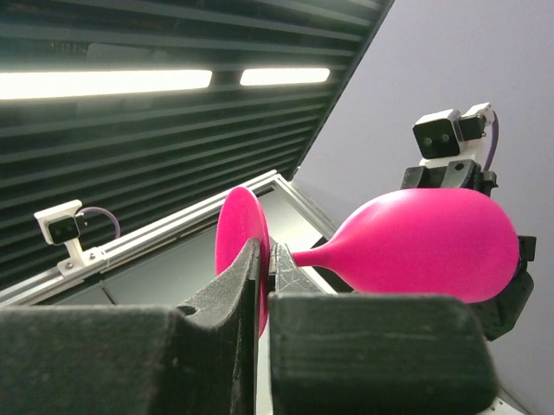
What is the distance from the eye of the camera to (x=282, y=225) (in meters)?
3.77

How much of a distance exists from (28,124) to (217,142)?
1.48 metres

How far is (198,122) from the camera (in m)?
2.52

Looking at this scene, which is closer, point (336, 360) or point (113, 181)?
point (336, 360)

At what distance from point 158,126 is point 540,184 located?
86.59 inches

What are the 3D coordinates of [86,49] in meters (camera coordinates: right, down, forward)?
(-0.937, -0.741, 1.604)

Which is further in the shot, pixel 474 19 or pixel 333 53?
pixel 333 53

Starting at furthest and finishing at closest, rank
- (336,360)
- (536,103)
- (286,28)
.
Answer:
(286,28) → (536,103) → (336,360)

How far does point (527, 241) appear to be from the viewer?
1.115 feet

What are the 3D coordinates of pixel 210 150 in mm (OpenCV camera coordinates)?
(-615, -466, 2878)

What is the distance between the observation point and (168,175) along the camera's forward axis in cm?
270.1

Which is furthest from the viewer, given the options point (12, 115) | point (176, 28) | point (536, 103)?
point (176, 28)

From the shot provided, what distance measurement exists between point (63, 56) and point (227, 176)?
78.81 inches

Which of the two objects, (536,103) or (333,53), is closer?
(536,103)

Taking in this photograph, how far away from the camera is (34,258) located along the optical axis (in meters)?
2.50

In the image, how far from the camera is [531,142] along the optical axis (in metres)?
0.57

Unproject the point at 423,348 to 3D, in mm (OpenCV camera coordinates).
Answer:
(15, 15, 35)

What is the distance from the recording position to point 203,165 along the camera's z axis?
2.96 m

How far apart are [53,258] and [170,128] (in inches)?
55.73

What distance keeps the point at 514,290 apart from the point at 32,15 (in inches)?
72.83

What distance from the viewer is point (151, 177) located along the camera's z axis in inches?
102.70

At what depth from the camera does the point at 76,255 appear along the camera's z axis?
1.954 ft

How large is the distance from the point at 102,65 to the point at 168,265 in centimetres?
217.1
